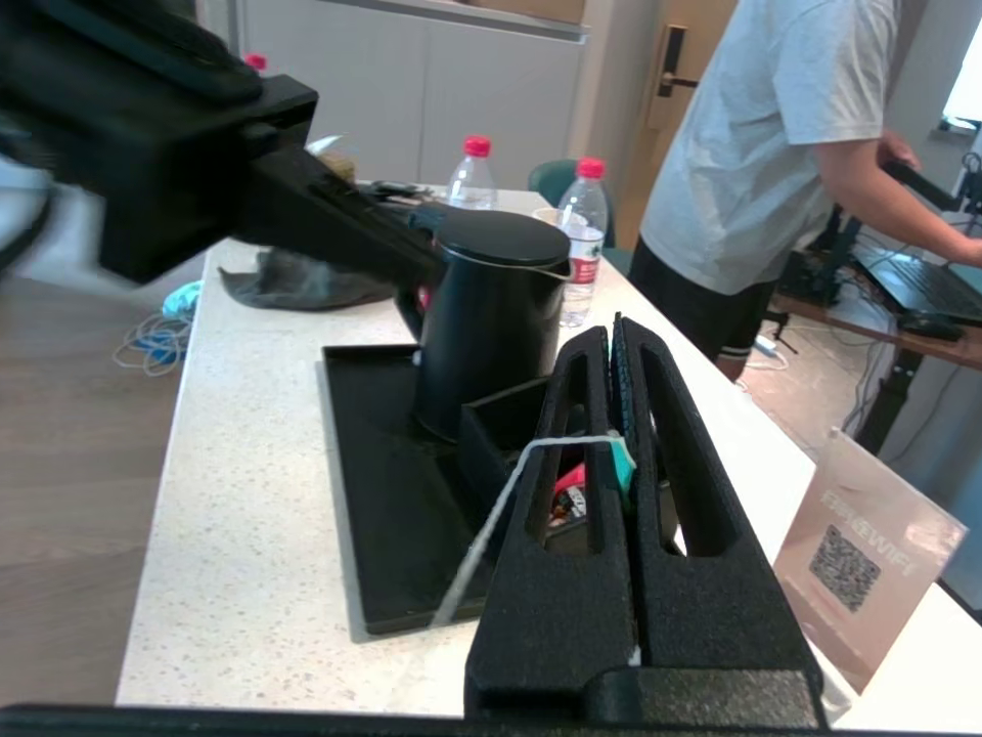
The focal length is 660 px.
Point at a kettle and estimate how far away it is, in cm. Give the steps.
Location: (488, 317)
Edge pixels: (423, 323), (557, 327)
Apparent size = √((557 − 423)² + (327 − 323)²) = 134 px
Physical size ≈ 11.8 cm
Depth = focal length × physical size / apparent size = 660 × 11.8 / 134 = 58.1 cm
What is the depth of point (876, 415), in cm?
142.9
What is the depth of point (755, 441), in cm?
69.4
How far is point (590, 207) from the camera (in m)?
0.822
